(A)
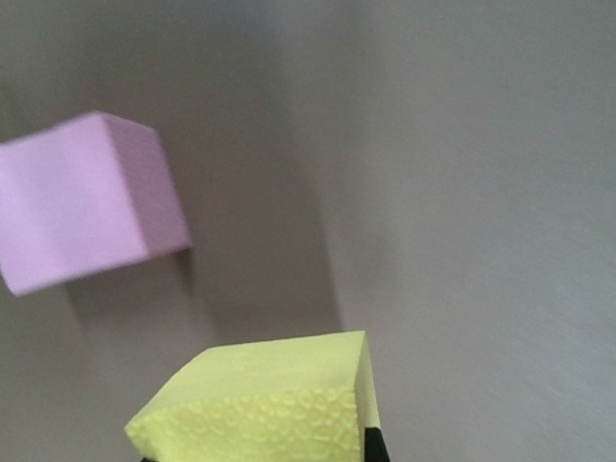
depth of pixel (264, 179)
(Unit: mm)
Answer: Approx. 247 mm
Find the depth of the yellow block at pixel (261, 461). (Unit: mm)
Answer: Approx. 125 mm
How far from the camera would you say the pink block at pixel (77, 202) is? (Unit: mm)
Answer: Approx. 199 mm
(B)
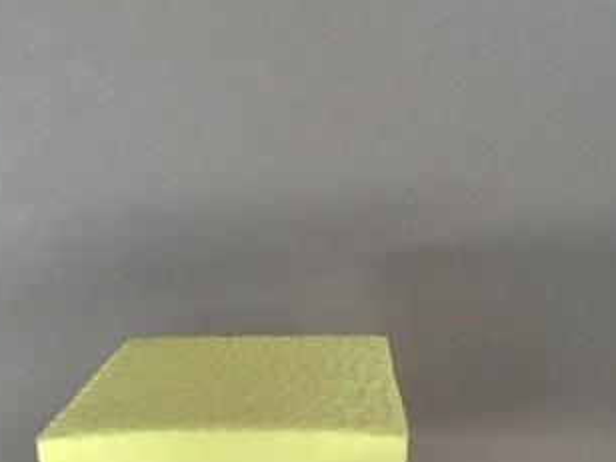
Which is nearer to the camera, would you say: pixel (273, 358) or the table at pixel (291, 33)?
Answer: Pixel (273, 358)
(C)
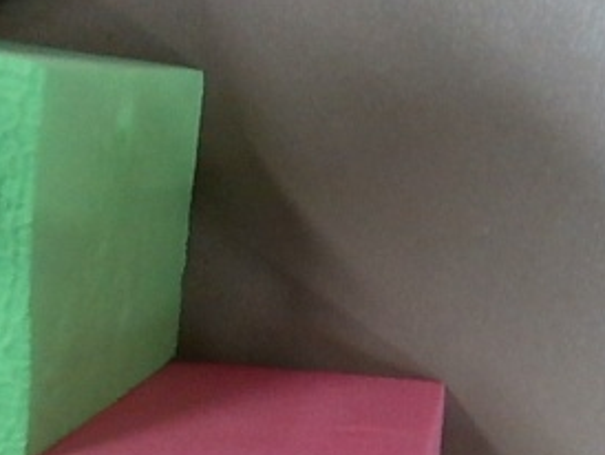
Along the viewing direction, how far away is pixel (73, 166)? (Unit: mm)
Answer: Approx. 125 mm
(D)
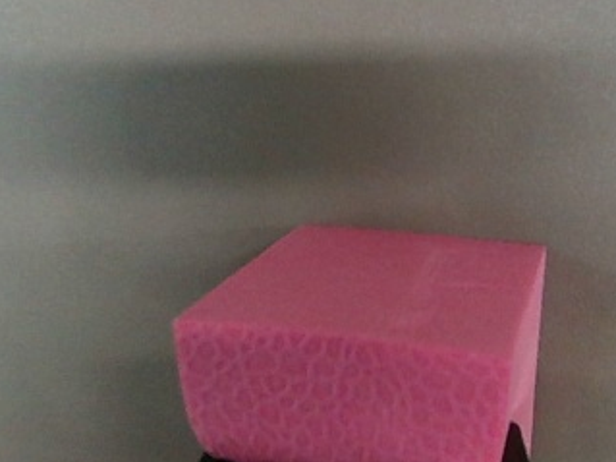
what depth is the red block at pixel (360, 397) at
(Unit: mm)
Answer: Approx. 123 mm
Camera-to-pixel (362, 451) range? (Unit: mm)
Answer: Approx. 127 mm
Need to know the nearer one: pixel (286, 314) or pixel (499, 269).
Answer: Pixel (286, 314)
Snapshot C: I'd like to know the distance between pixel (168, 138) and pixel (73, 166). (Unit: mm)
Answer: Approx. 35 mm
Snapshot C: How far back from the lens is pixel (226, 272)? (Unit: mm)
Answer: Approx. 176 mm
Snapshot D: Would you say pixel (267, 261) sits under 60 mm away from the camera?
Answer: No
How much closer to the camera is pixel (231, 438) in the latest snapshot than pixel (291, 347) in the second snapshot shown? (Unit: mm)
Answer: 26 mm
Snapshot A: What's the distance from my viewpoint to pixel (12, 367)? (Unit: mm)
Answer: Approx. 290 mm
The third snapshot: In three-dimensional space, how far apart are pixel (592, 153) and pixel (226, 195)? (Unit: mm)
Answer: Approx. 70 mm
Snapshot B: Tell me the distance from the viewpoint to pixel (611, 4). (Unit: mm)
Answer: Approx. 234 mm
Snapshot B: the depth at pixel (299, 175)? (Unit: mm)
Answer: Approx. 259 mm
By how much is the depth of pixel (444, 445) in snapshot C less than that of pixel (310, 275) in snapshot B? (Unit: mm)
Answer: 94 mm
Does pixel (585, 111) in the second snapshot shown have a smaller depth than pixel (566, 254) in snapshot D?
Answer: No
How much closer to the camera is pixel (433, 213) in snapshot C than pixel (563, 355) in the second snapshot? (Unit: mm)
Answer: 93 mm
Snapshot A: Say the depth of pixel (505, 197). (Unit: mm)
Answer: Approx. 225 mm
